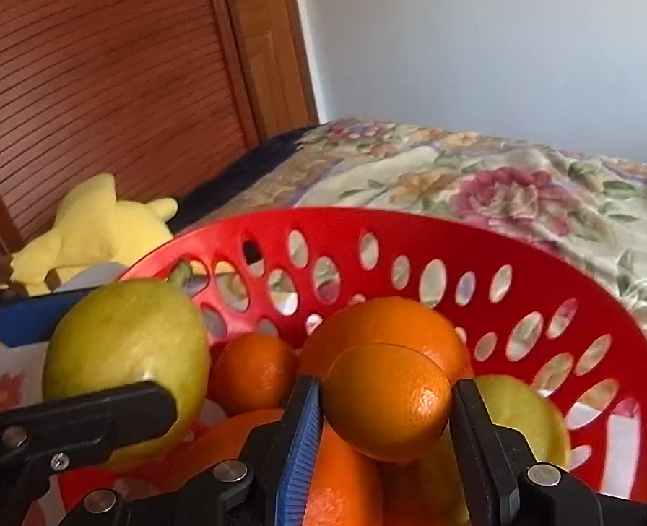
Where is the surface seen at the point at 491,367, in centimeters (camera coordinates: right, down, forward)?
(8.4, 5.3, 20.8)

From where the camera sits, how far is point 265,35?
1.800m

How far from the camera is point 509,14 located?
142.0 cm

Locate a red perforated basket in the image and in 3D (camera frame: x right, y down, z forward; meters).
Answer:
[541, 257], at (0.100, -0.003, 0.187)

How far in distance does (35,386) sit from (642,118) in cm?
192.1

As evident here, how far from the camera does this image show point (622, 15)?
3.781 ft

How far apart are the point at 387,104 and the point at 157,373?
2068mm

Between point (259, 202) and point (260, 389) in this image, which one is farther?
point (259, 202)

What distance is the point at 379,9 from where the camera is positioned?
1709 mm

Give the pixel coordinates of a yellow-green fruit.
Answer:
(527, 423)

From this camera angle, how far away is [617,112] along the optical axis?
139.0 cm

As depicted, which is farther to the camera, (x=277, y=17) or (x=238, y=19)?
(x=277, y=17)

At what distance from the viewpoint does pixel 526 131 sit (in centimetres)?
168.9

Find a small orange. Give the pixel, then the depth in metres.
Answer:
(390, 409), 0.102 metres

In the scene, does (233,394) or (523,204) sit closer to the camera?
(233,394)

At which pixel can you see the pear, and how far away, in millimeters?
[130,337], 122 millimeters

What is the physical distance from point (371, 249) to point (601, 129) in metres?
1.718

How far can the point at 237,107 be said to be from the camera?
1.114 meters

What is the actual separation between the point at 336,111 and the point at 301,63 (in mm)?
318

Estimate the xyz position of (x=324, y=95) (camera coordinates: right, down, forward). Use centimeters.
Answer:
(-1.1, -86.0, 217.0)

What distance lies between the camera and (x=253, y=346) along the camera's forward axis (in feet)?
0.713
